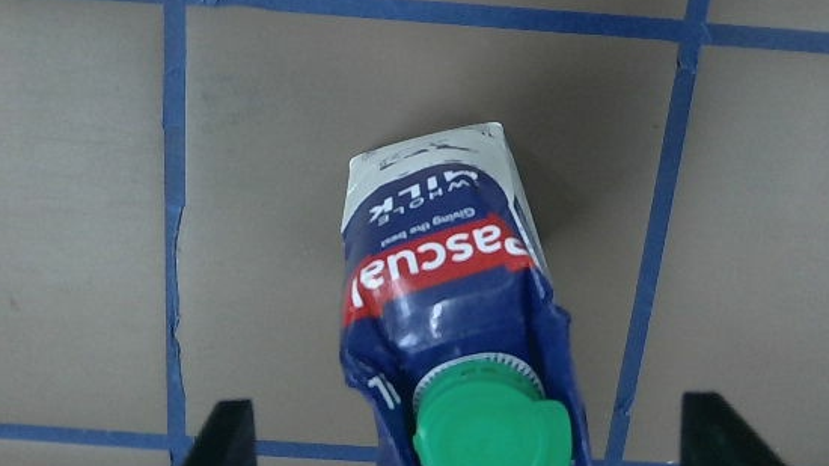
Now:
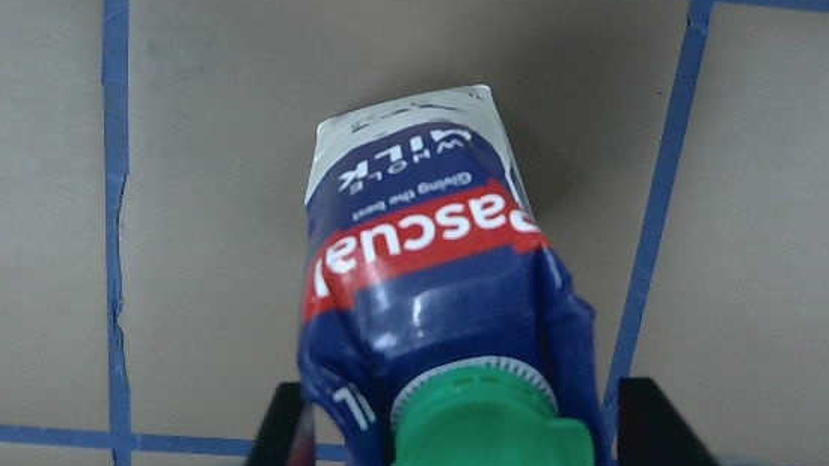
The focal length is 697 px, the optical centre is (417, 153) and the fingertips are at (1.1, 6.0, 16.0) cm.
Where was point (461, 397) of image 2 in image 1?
[466, 383]
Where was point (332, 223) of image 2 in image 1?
[364, 249]
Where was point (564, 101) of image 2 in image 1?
[569, 136]
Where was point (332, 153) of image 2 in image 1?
[363, 187]
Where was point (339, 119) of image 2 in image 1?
[369, 156]
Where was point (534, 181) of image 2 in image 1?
[545, 207]
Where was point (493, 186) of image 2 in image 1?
[491, 218]
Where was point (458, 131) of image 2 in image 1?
[467, 172]
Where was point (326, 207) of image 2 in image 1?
[359, 235]
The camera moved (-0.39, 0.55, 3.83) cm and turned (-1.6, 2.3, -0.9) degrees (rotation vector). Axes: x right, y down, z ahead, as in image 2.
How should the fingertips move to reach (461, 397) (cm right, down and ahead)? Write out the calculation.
In image 1: (466, 383)
Lens distortion: small
Corrected for the turn = (466, 383) rotated by (1.6, -2.3, 0.9) degrees = (434, 362)
Disparity in y = 362 - 397 = -35 px
Pixels from centre = 362 - 153 = 209 px
Depth = (focal length · move down - pixels from centre · move ahead) / disparity = (697 · 0.55 - 209 · 3.83) / (-35) = (383.35 - 800.47) / (-35) = -417.12 / (-35) = 11.9 cm
Right of the camera = (x - centre x) · depth / focal length = (461 - 417) · 11.9 / 697 = 0.8 cm
Down from the camera = (y - centre y) · depth / focal length = (397 - 153) · 11.9 / 697 = 4.2 cm
From the fingertips = (right, down, depth) - fingertips = (0.8, 4.2, 11.9) - (1.1, 6.0, 16.0) = (-0.3, -1.8, -4.1) cm
Between the fingers? no
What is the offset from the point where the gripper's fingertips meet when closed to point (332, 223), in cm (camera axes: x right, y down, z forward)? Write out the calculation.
In image 1: (364, 249)
Lens distortion: small
Corrected for the turn = (364, 249) rotated by (1.6, -2.3, 0.9) degrees = (335, 229)
Disparity in y = 229 - 223 = 6 px, too small to triangulate
Estimated depth ≈ 15.4 cm
Right of the camera = (x - centre x) · depth / focal length = (332 - 417) · 15.4 / 697 = -1.9 cm
Down from the camera = (y - centre y) · depth / focal length = (223 - 153) · 15.4 / 697 = 1.5 cm
From the fingertips = (right, down, depth) - fingertips = (-1.9, 1.5, 15.4) - (1.1, 6.0, 16.0) = (-3.0, -4.5, -0.6) cm
Between the fingers? no
